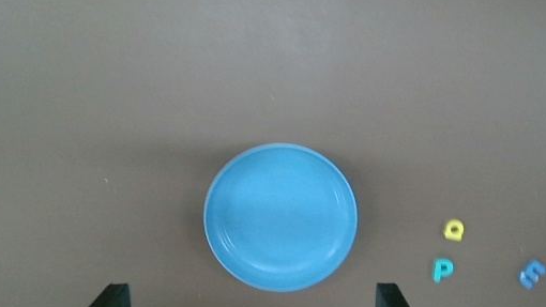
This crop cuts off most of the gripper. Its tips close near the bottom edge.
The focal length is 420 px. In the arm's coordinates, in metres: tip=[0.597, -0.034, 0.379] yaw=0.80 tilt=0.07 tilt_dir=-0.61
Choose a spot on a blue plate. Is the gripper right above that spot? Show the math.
Blue plate: pixel (279, 216)
Spot straight below the gripper: (269, 136)
Error right in the picture ≈ 0.012 m
Error up in the picture ≈ -0.107 m
Picture right, in the arm's axes = (cos(yaw), sin(yaw)) = (cos(0.80), sin(0.80)) = (0.697, 0.717)
Picture up, in the arm's axes = (-sin(yaw), cos(yaw)) = (-0.717, 0.697)
Move = error right * picture right + error up * picture up = 0.012 * (0.697, 0.717) + (-0.107) * (-0.717, 0.697) = (0.085, -0.066) m
Goal = tip + move = (0.597, -0.034) + (0.085, -0.066) = (0.682, -0.100) m
Length of the move = sqrt(0.085^2 + (-0.066)^2) = 0.108 m
Lined up (within 0.02 m)? 0.108 >= 0.02, so no
